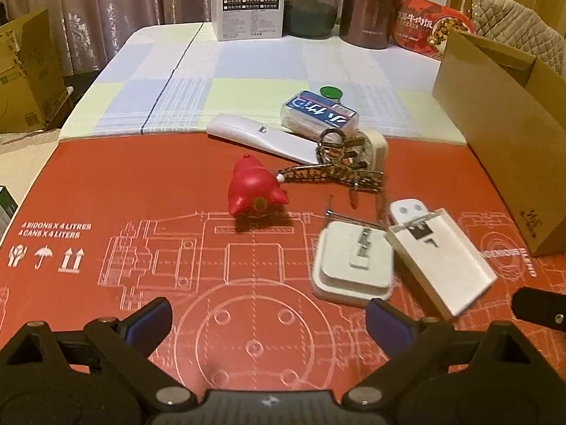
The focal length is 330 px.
Prompt: A shout from the camera bounces off each object. Which of the red bird toy or the red food packet seen at x=423, y=23 sends its echo back slower?
1. the red bird toy
2. the red food packet
Response: 2

Prompt: In image terms, which way, left or right, should the gripper shift to go from the red bird toy over to the red food packet seen at x=423, y=23?
1. left
2. right
Response: 2

Prompt: Dragging a cursor across the photo from the left edge to the right edge, which would it pass first, the red bird toy or the red food packet seen at x=423, y=23?
1. the red bird toy
2. the red food packet
Response: 1

Prompt: Sorting the red food packet seen at x=423, y=23 and the red bird toy by pixel row counted from the top, largest first, which ends up first in the list: the red bird toy or the red food packet seen at x=423, y=23?
1. the red food packet
2. the red bird toy
Response: 2

